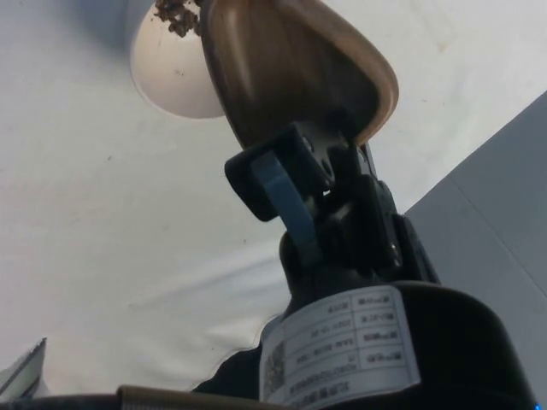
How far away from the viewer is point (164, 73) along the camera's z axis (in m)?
0.340

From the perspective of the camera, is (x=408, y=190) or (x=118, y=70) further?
(x=408, y=190)

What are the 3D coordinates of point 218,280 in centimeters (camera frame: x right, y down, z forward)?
(-7.8, 9.2, 71.5)

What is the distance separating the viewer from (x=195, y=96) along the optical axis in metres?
0.350

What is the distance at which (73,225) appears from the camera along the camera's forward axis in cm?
47.9

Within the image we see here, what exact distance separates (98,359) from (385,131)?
50.7cm

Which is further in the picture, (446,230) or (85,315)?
(446,230)

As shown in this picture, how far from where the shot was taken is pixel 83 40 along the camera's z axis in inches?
13.12

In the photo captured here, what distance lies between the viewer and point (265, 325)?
37.80 inches

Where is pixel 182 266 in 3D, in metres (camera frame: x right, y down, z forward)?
(-0.114, 0.065, 0.637)

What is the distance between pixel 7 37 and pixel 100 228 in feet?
0.739

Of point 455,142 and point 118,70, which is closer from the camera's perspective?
point 118,70

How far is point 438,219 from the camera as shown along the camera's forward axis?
1.369 meters

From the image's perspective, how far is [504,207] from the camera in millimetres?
1258

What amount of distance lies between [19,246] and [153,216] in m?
0.122

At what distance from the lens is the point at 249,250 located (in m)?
0.683

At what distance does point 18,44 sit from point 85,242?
232 mm

